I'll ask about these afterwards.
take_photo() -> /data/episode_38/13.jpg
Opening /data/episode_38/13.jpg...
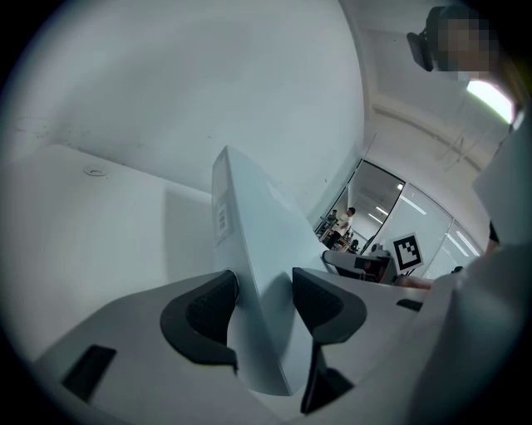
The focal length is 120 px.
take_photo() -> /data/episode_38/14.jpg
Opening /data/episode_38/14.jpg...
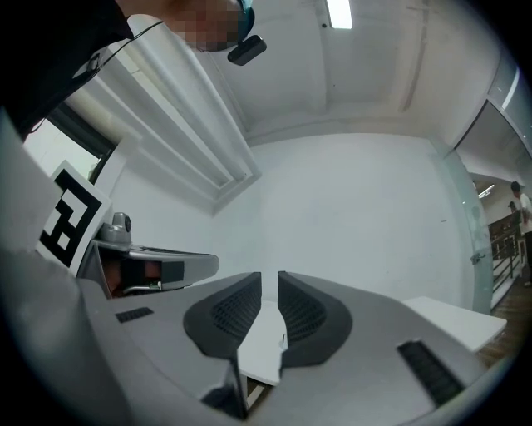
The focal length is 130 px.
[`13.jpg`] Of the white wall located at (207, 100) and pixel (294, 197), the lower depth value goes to the white wall located at (207, 100).
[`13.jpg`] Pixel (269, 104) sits 461 mm from the camera.
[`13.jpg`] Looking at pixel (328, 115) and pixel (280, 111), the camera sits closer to pixel (280, 111).
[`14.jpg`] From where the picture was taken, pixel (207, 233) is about 1121 mm away.
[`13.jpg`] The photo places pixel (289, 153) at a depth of 732 mm.
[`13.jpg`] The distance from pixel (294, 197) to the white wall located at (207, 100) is 899 mm.
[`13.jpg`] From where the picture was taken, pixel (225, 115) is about 395 mm away.
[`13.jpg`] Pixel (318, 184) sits 1218 mm from the camera.
